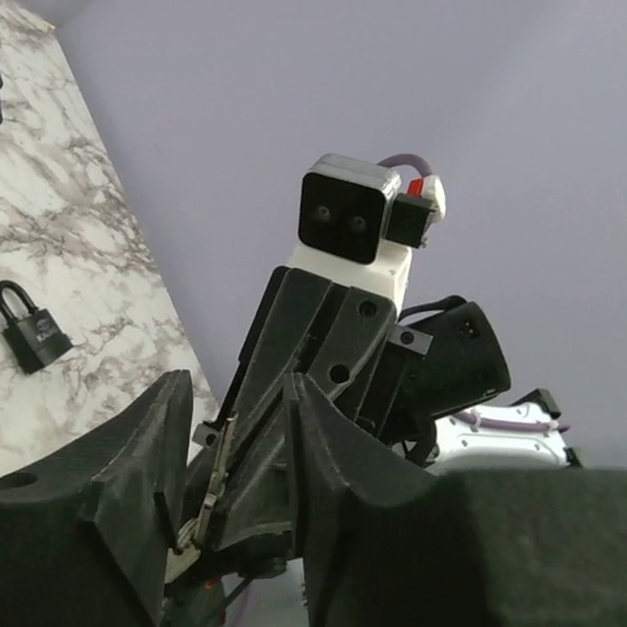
What's the distance between the gripper's fingertips and the black padlock at (30, 327)?
=> Roughly 38.0 centimeters.
How much do the fingers need to go left or right to get in line with the key at (214, 476)?
=> 0.7 centimeters left.
How far does the camera sit from the key at (214, 476)?
=> Roughly 15.9 centimeters.
